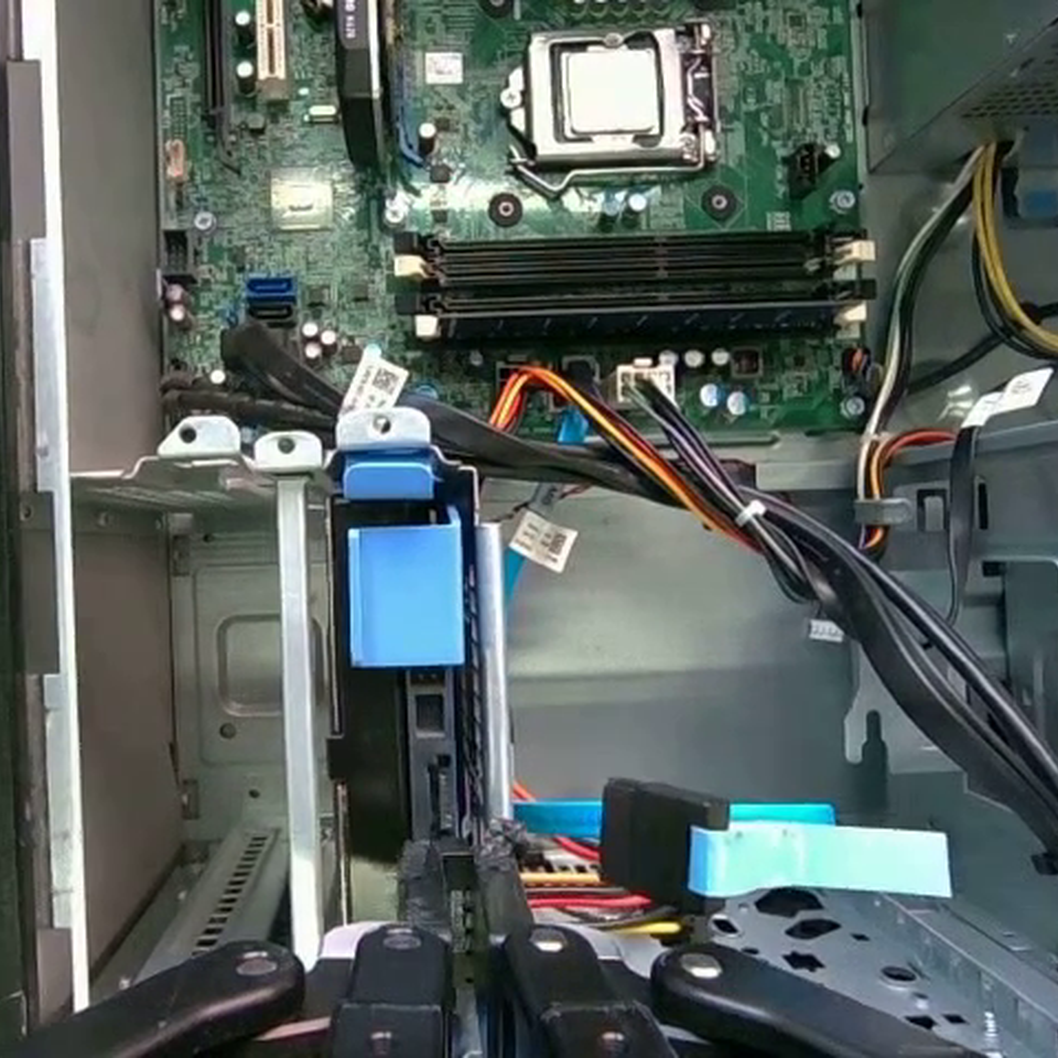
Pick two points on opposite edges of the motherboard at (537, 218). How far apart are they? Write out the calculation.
Actual size ~ 24.3 cm
Endpoints: (162, 218), (858, 218)
Size in pixels = 858 - 162 = 696 px
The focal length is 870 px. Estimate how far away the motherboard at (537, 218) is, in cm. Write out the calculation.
Depth = focal length * actual size / size in pixels = 870 * 24.3 / 696 = 30.4 cm
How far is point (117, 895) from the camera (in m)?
0.222
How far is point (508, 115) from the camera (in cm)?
30.3
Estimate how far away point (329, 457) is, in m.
0.165
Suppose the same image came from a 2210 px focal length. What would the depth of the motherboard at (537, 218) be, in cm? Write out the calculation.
Depth = focal length * actual size / size in pixels = 2210 * 24.3 / 696 = 77.2 cm
